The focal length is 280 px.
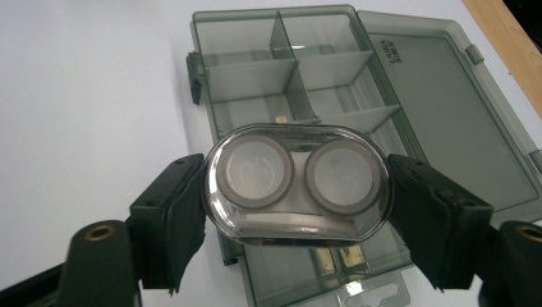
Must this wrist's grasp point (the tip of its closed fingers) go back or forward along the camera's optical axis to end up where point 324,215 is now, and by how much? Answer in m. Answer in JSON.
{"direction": "back", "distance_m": 0.035}

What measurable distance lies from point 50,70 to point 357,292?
0.26 metres

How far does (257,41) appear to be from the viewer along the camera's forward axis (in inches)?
9.06

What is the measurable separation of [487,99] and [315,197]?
0.903 ft

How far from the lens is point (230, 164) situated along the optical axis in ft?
0.26

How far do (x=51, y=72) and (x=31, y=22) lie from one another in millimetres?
51

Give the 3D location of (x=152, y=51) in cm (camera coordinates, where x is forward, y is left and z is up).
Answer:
(22.7, 9.7, 8.3)

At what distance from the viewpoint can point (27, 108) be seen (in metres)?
0.19

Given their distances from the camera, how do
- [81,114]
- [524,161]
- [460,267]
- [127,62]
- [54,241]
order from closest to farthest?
1. [460,267]
2. [54,241]
3. [81,114]
4. [127,62]
5. [524,161]

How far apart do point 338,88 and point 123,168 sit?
0.18 m

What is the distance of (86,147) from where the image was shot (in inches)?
7.43

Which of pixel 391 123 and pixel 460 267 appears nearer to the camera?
pixel 460 267

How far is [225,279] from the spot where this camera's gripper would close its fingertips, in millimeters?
101

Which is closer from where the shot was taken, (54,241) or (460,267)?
(460,267)

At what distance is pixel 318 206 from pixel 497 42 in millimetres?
383

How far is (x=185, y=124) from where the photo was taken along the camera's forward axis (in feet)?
0.68

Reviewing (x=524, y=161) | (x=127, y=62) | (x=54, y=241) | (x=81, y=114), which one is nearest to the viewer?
(x=54, y=241)

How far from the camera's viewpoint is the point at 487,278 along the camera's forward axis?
0.06 m

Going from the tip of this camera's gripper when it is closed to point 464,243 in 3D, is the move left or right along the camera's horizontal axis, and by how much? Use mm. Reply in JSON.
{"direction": "right", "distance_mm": 36}

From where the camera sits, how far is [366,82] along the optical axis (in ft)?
0.74

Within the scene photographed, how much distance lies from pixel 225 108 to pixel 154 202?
6.25 inches

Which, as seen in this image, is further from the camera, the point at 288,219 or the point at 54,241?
the point at 54,241

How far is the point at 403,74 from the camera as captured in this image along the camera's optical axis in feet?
0.82

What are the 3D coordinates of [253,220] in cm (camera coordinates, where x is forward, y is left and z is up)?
(7.5, 0.5, -1.8)

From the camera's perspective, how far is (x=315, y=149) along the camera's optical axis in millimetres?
81

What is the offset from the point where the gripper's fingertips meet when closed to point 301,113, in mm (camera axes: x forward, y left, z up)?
(85, -13, 35)

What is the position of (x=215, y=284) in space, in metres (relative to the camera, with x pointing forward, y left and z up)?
(0.171, 0.034, -0.081)
